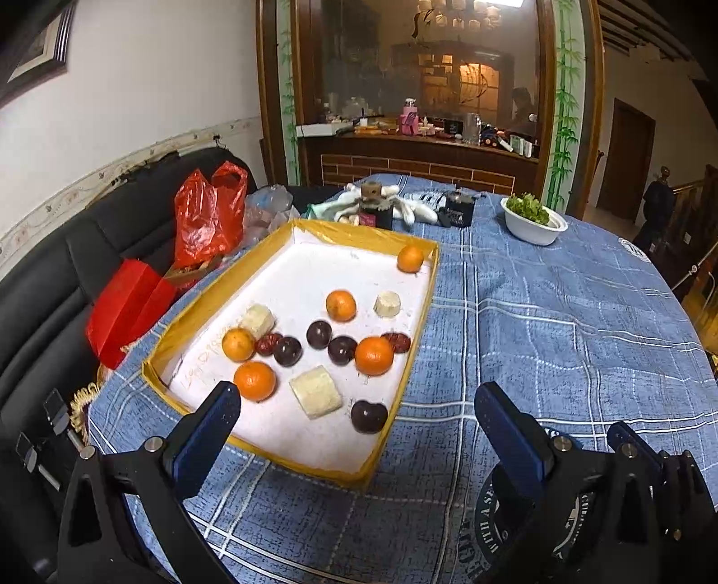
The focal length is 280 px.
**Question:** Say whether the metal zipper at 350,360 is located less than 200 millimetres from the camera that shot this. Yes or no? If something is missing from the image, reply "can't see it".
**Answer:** can't see it

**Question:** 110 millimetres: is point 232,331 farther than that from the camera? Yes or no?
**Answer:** yes

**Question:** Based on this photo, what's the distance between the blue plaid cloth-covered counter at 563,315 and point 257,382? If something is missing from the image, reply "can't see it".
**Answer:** ~366 millimetres

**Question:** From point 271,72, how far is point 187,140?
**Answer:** ~617 millimetres

